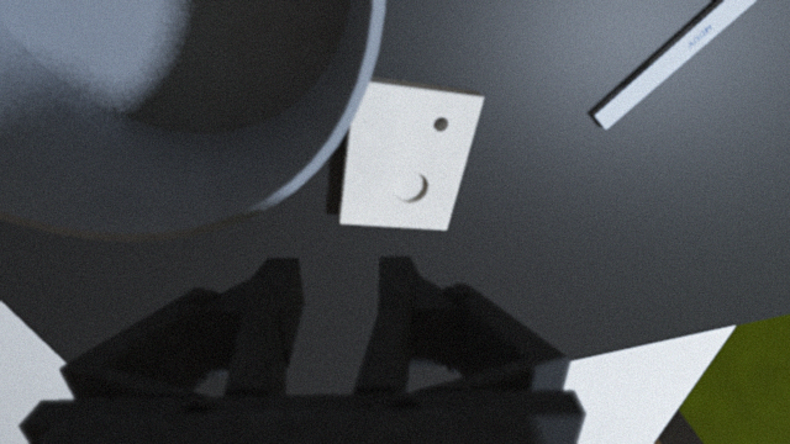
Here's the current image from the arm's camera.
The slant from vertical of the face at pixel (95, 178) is 1 degree.
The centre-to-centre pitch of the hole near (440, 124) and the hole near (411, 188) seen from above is 3.3 cm.
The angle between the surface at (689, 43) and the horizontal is 1 degree.
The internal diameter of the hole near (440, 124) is 0.7 cm.
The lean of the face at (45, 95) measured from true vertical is 2 degrees.
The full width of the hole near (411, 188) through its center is 1.7 cm.
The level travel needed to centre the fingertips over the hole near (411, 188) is 3.5 cm.
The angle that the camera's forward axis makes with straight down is 35 degrees.
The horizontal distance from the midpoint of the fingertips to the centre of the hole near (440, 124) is 4.9 cm.
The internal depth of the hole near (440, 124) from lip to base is 0.8 cm.
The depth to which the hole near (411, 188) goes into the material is 0.3 cm.
